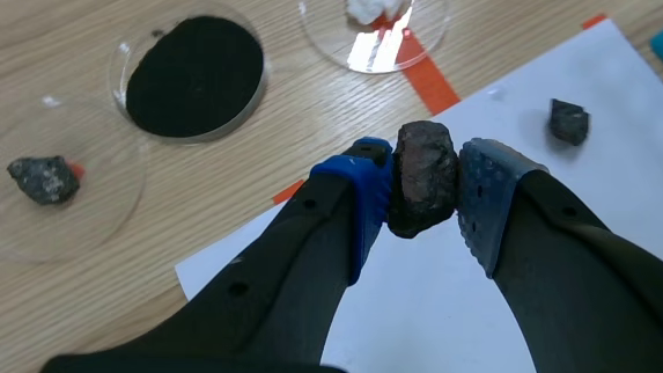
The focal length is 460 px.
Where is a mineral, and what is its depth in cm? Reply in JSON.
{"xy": [424, 191], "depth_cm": 12.9}
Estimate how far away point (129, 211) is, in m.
0.245
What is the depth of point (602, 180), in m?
0.257
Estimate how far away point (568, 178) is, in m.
0.257
